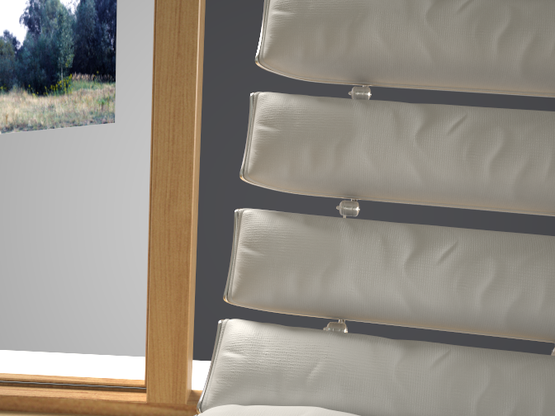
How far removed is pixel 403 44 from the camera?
0.92 meters

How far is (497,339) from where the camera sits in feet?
4.79

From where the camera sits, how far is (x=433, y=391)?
81 centimetres

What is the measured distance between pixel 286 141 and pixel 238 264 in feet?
0.55

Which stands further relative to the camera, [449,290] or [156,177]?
[156,177]

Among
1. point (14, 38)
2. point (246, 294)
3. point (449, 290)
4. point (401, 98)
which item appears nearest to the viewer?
point (449, 290)

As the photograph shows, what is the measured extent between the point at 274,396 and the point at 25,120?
23.7 meters

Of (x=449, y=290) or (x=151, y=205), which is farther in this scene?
(x=151, y=205)

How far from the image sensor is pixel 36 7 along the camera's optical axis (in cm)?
2291

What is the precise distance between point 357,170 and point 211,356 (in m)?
0.71

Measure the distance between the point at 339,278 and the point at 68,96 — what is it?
2556 centimetres

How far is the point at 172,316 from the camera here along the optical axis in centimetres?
145

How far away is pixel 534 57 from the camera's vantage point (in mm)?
891

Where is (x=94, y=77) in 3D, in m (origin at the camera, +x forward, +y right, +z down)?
(26.52, -6.54, -4.70)

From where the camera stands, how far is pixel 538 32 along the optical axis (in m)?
0.88

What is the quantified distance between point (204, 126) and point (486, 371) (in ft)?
2.56

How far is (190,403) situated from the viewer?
1.49 metres

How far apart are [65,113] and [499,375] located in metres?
25.6

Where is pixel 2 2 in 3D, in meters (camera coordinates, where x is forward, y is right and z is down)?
(21.36, -7.91, -5.91)

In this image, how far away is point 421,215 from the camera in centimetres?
142

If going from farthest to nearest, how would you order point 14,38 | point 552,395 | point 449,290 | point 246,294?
point 14,38 → point 246,294 → point 449,290 → point 552,395

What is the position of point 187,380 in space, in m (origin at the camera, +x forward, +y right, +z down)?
(1.48, -0.18, 0.34)

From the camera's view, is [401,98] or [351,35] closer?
[351,35]
